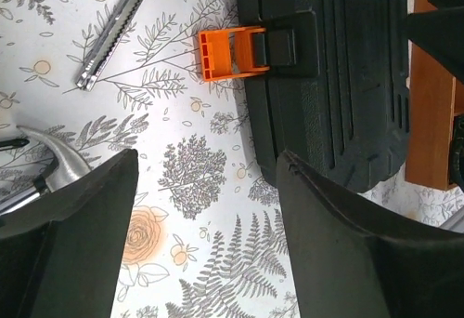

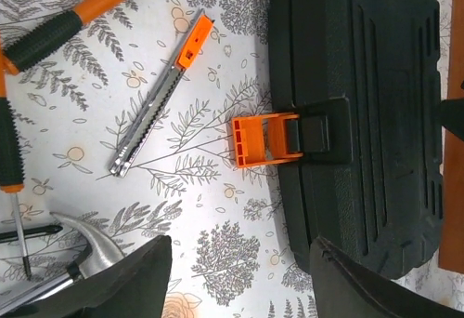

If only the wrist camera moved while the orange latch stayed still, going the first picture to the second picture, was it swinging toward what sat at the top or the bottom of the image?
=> The top.
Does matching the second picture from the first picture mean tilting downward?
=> No.
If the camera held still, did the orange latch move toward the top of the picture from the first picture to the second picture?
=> No.
